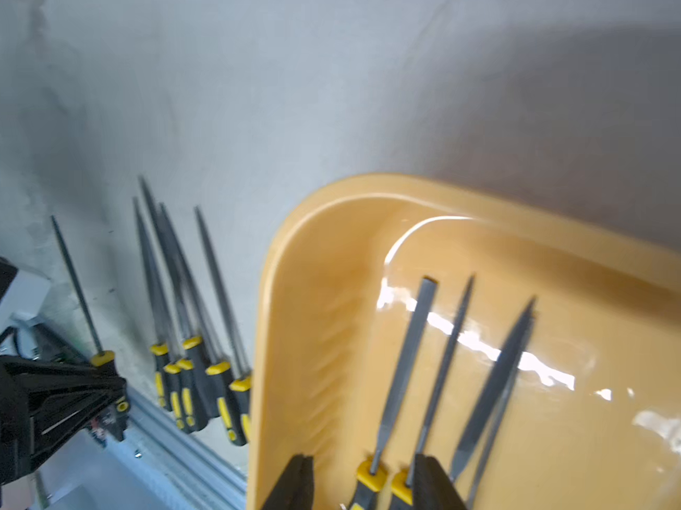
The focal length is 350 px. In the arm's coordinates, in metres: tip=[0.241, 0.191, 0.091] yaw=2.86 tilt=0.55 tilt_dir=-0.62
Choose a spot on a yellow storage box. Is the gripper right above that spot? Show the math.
Yellow storage box: at (680, 359)
Spot straight below the gripper: (450, 355)
Error right in the picture ≈ 0.076 m
Error up in the picture ≈ 0.020 m
Picture right, in the arm's axes = (cos(yaw), sin(yaw)) = (cos(2.86), sin(2.86)) = (-0.961, 0.278)
Picture up, in the arm's axes = (-sin(yaw), cos(yaw)) = (-0.278, -0.961)
Move = error right * picture right + error up * picture up = 0.076 * (-0.961, 0.278) + 0.020 * (-0.278, -0.961) = (-0.079, 0.002) m
Target = tip + move = (0.241, 0.191) + (-0.079, 0.002) = (0.162, 0.193) m
Length of the move = sqrt((-0.079)^2 + 0.002^2) = 0.079 m
Lined up (within 0.02 m)? 0.079 >= 0.02, so no
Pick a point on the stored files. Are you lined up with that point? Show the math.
Stored files: at (401, 370)
Spot straight below the gripper: (450, 355)
Error right in the picture ≈ -0.024 m
Error up in the picture ≈ -0.014 m
Picture right, in the arm's axes = (cos(yaw), sin(yaw)) = (cos(2.86), sin(2.86)) = (-0.961, 0.278)
Picture up, in the arm's axes = (-sin(yaw), cos(yaw)) = (-0.278, -0.961)
Move = error right * picture right + error up * picture up = -0.024 * (-0.961, 0.278) + (-0.014) * (-0.278, -0.961) = (0.027, 0.007) m
Target = tip + move = (0.241, 0.191) + (0.027, 0.007) = (0.268, 0.198) m
Length of the move = sqrt(0.027^2 + 0.007^2) = 0.028 m
Lined up (within 0.02 m)? 0.028 >= 0.02, so no
